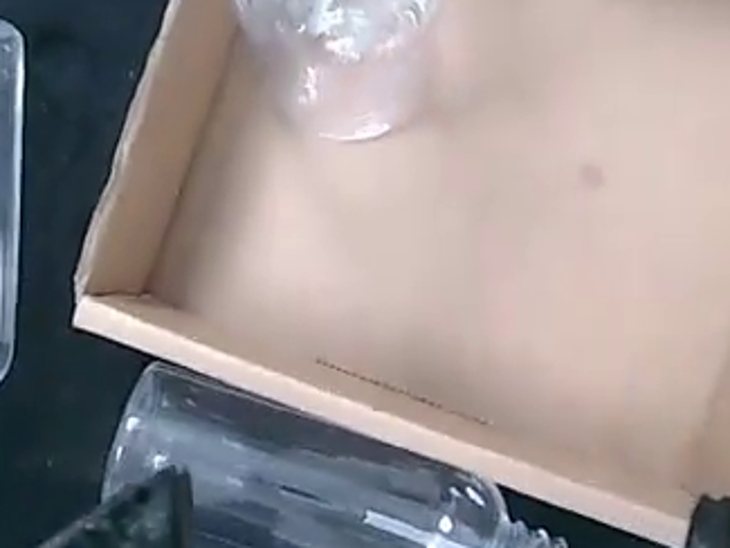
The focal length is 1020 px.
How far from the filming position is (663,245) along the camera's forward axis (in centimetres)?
27.2

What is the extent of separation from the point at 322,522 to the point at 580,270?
0.094 meters

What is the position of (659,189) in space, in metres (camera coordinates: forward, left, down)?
(0.272, -0.075, -0.021)

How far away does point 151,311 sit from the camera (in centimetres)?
24.3

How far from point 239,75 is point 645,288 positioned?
0.395 ft

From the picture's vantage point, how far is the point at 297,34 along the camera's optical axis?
18.9 cm

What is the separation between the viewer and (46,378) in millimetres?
276

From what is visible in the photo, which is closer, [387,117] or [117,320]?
[117,320]

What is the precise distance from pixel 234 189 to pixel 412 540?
10.4 cm

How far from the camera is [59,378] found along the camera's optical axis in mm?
276

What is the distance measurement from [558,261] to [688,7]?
0.071 metres

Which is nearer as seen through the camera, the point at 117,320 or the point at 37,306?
the point at 117,320

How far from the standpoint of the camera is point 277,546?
0.828ft

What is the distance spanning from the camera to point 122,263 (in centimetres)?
24.8

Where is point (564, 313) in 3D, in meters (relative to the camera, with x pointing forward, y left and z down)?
(0.271, -0.052, 0.011)

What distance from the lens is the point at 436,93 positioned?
10.84 inches
